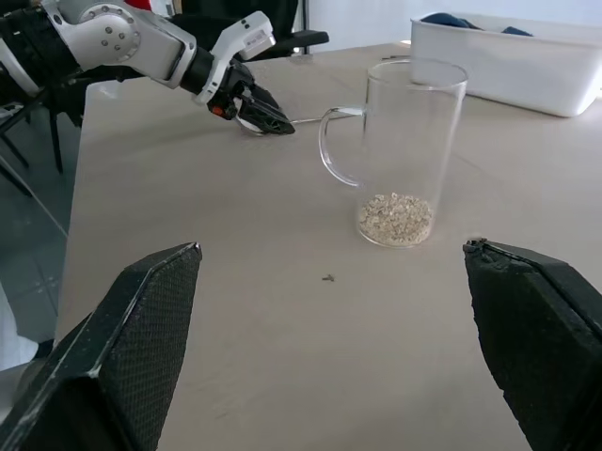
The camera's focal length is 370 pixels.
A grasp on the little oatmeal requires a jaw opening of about 3.7 cm.
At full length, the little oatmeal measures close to 5.2 cm.
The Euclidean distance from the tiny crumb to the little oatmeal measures 6.8 cm.
